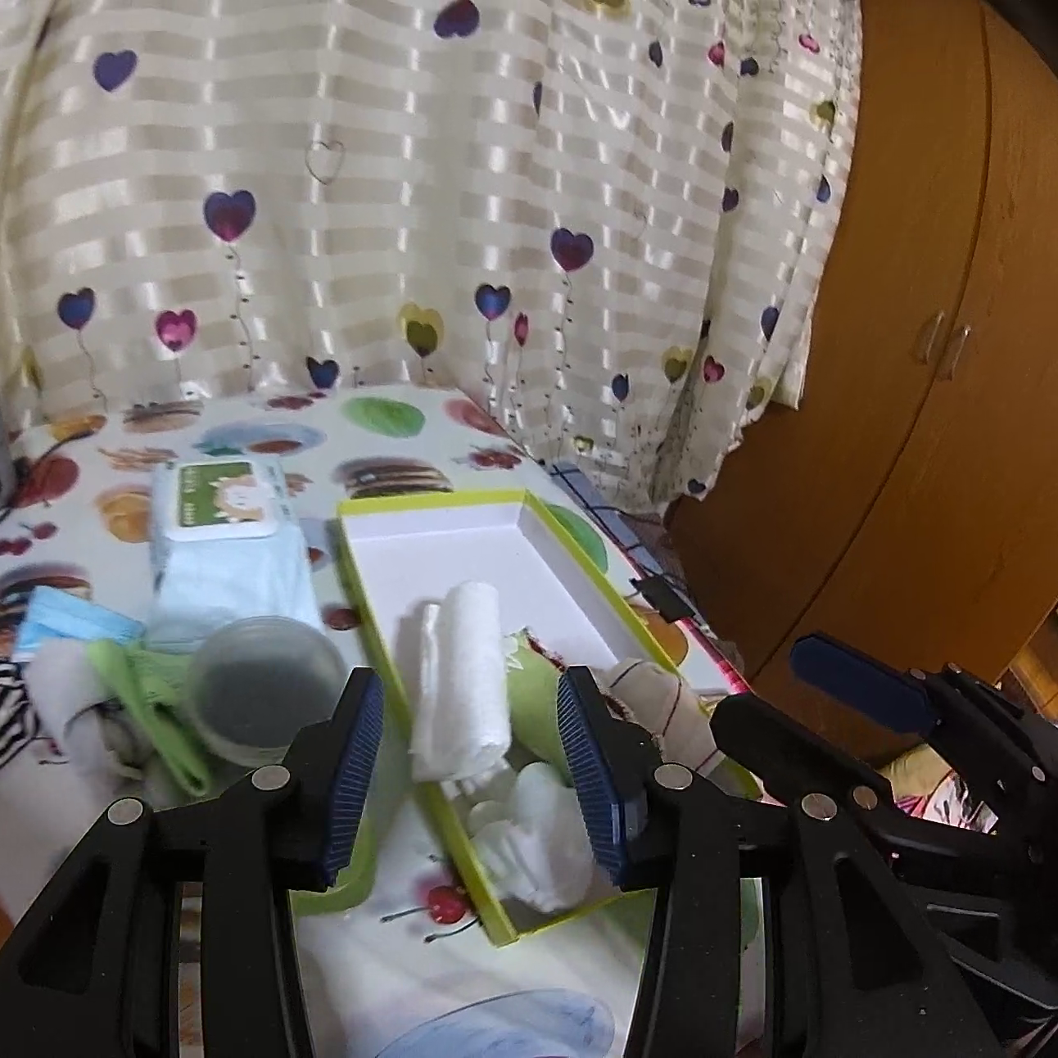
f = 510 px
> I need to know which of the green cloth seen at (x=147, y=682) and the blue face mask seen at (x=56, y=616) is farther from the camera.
The blue face mask.
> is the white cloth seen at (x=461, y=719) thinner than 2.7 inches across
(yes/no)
Yes.
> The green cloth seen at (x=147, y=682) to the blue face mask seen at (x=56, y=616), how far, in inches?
3.9 inches.
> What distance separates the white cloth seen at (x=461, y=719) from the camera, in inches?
8.0 inches.
